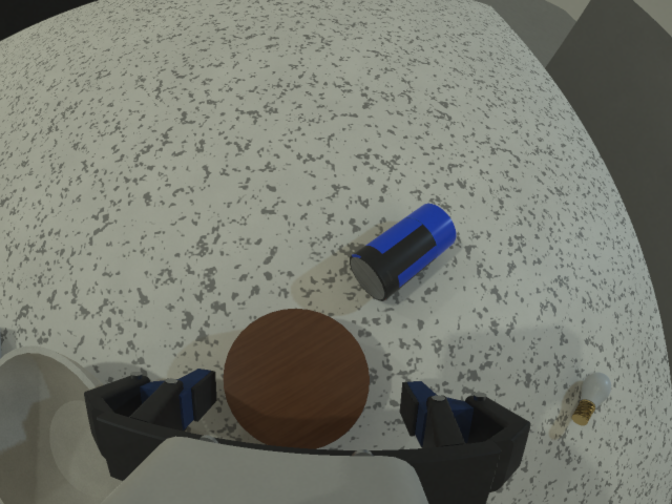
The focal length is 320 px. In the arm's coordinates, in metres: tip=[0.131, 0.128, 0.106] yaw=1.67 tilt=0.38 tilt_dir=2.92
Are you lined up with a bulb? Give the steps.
Bulb: pixel (591, 397)
Going straight down, the gripper lands at: (304, 393)
Offset right in the picture: about 0.164 m
Offset up in the picture: about -0.015 m
Picture right, in the arm's axes = (cos(yaw), sin(yaw)) = (cos(1.67), sin(1.67)) = (-0.099, 0.995)
Picture up, in the arm's axes = (-sin(yaw), cos(yaw)) = (-0.995, -0.099)
Move = offset right * picture right + offset up * picture up = 0.164 * (-0.099, 0.995) + (-0.015) * (-0.995, -0.099) = (-0.001, 0.165) m
Goal = tip + move = (0.131, 0.128) + (-0.001, 0.165) = (0.130, 0.293) m
Length of the move = sqrt((-0.001)^2 + 0.165^2) = 0.165 m
Lined up (within 0.02 m)? 0.165 >= 0.02, so no
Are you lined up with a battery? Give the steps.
Battery: pixel (402, 251)
Going straight down, the gripper lands at: (304, 393)
Offset right in the picture: about 0.038 m
Offset up in the picture: about 0.063 m
Picture right, in the arm's axes = (cos(yaw), sin(yaw)) = (cos(1.67), sin(1.67)) = (-0.099, 0.995)
Picture up, in the arm's axes = (-sin(yaw), cos(yaw)) = (-0.995, -0.099)
Move = offset right * picture right + offset up * picture up = 0.038 * (-0.099, 0.995) + 0.063 * (-0.995, -0.099) = (-0.066, 0.032) m
Goal = tip + move = (0.131, 0.128) + (-0.066, 0.032) = (0.065, 0.160) m
Length of the move = sqrt((-0.066)^2 + 0.032^2) = 0.073 m
Lined up (within 0.02 m)? 0.073 >= 0.02, so no
